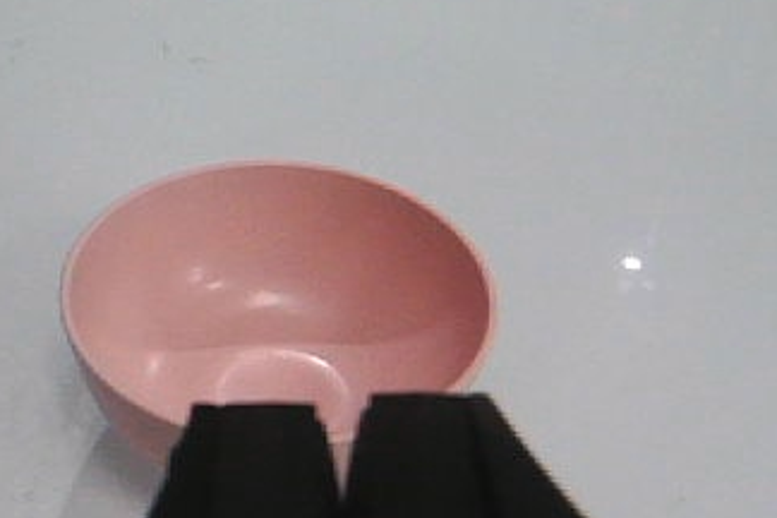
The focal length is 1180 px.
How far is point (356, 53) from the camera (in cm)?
61.2
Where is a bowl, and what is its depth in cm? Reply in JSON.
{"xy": [238, 279], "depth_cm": 41.7}
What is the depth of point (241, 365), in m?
0.400
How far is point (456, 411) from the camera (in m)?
0.108
